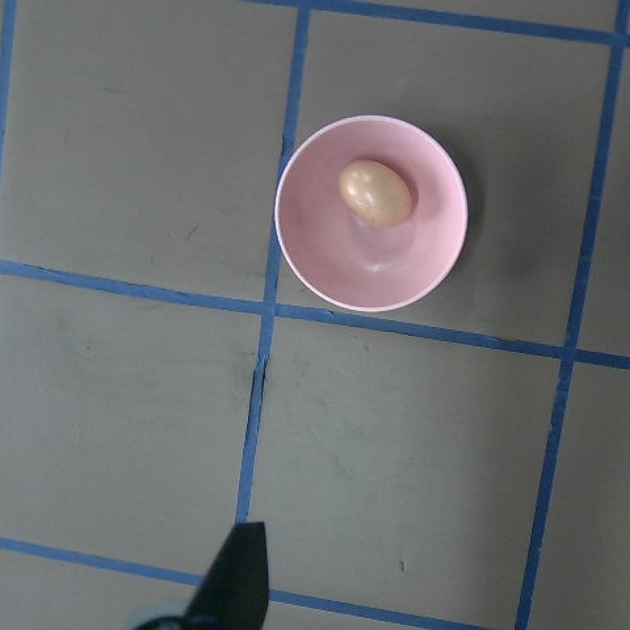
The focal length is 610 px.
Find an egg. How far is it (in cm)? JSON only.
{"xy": [373, 189], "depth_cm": 44.6}
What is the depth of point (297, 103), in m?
0.476
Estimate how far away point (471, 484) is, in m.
0.488
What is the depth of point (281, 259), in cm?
48.7
